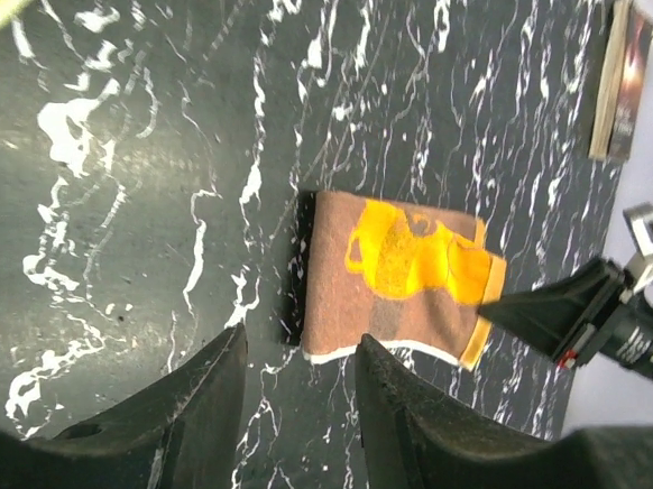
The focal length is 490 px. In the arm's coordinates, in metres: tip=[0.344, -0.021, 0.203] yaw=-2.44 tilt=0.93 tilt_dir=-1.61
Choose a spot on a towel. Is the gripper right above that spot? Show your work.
Towel: at (403, 277)
Spot straight below the gripper: (93, 249)
Offset right in the image: about 0.263 m
Offset up in the image: about -0.057 m
Image right, in the arm's axes = (cos(yaw), sin(yaw)) = (cos(-2.44), sin(-2.44)) = (-0.764, -0.645)
Image up, in the arm's axes = (-sin(yaw), cos(yaw)) = (0.645, -0.764)
Move = offset right * image right + offset up * image up = 0.263 * (-0.764, -0.645) + (-0.057) * (0.645, -0.764) = (-0.238, -0.126) m
Target = tip + move = (0.344, -0.021) + (-0.238, -0.126) = (0.106, -0.147) m
Length of the move = sqrt((-0.238)^2 + (-0.126)^2) = 0.269 m
Lined up (within 0.02 m)? 0.269 >= 0.02, so no
